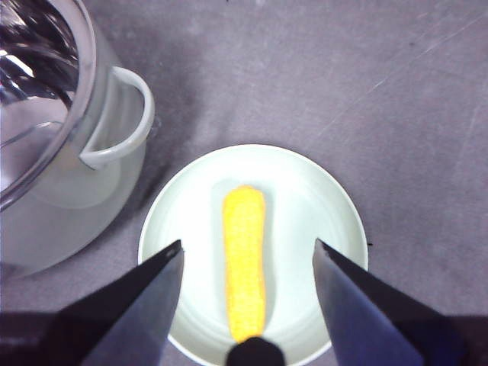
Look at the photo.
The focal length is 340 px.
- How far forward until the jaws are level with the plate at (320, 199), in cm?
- About 18.8 cm.
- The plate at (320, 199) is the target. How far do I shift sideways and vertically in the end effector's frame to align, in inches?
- It's 2.7 in right and 2.5 in down.
